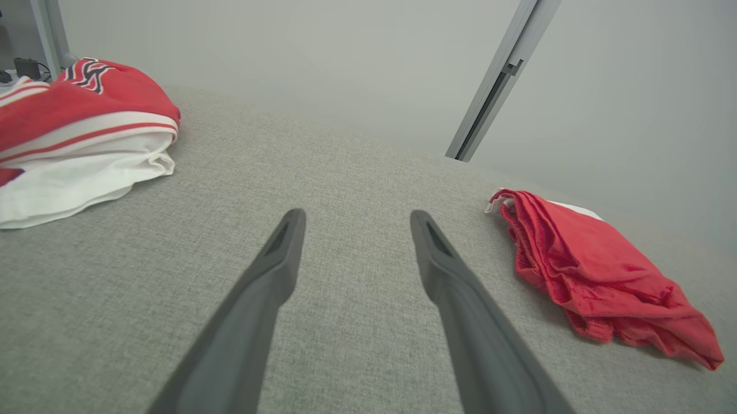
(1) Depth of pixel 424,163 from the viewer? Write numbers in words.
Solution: Fourteen inches.
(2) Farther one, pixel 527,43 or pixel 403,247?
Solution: Pixel 527,43.
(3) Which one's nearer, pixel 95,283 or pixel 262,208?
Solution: Pixel 95,283.
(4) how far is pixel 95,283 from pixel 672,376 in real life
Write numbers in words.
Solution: Sixteen inches.
